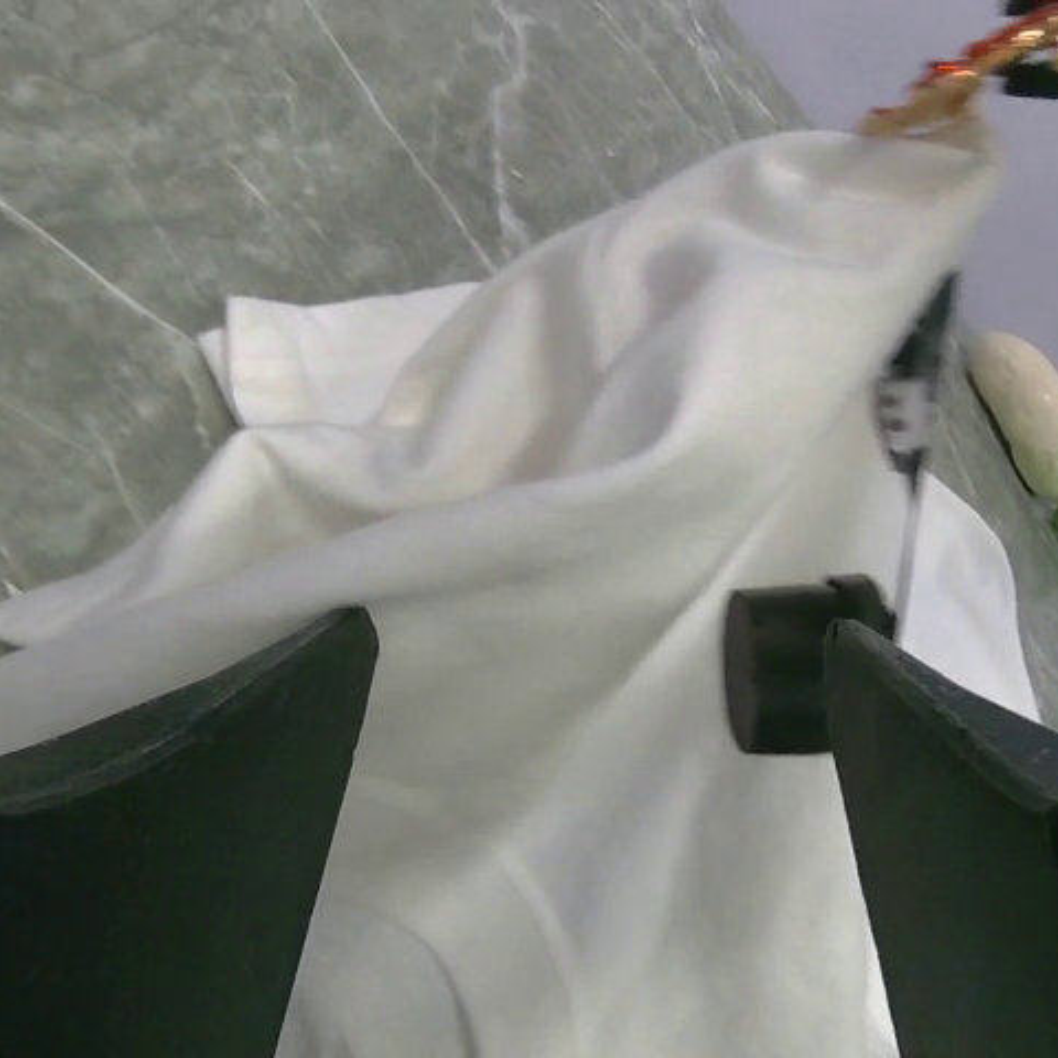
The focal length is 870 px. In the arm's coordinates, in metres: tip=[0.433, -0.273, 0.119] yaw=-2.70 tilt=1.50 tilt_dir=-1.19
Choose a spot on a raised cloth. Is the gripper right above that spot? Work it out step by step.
Raised cloth: at (589, 508)
Spot straight below the gripper: (360, 781)
Gap right in the picture ~ -0.011 m, ignoring height (the point only appears right of the landing spot because of the viewpoint)
Gap up in the picture ~ 0.013 m
Picture right, in the arm's axes = (cos(yaw), sin(yaw)) = (cos(-2.70), sin(-2.70)) = (-0.904, -0.427)
Picture up, in the arm's axes = (-sin(yaw), cos(yaw)) = (0.427, -0.904)
Move = gap right * picture right + gap up * picture up = -0.011 * (-0.904, -0.427) + 0.013 * (0.427, -0.904) = (0.015, -0.007) m
Goal = tip + move = (0.433, -0.273) + (0.015, -0.007) = (0.448, -0.280) m
Distance to move = sqrt(0.015**2 + (-0.007)**2) = 0.017 m
Lined up (within 0.02 m)? 0.017 < 0.02, so yes
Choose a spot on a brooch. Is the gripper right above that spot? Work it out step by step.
Brooch: at (988, 60)
Spot straight below the gripper: (360, 781)
Gap right in the picture ~ 0.015 m
Gap up in the picture ~ 0.076 m
Picture right, in the arm's axes = (cos(yaw), sin(yaw)) = (cos(-2.70), sin(-2.70)) = (-0.904, -0.427)
Picture up, in the arm's axes = (-sin(yaw), cos(yaw)) = (0.427, -0.904)
Move = gap right * picture right + gap up * picture up = 0.015 * (-0.904, -0.427) + 0.076 * (0.427, -0.904) = (0.019, -0.075) m
Goal = tip + move = (0.433, -0.273) + (0.019, -0.075) = (0.452, -0.348) m
Distance to move = sqrt(0.019**2 + (-0.075)**2) = 0.077 m
Lined up (within 0.02 m)? 0.077 >= 0.02, so no
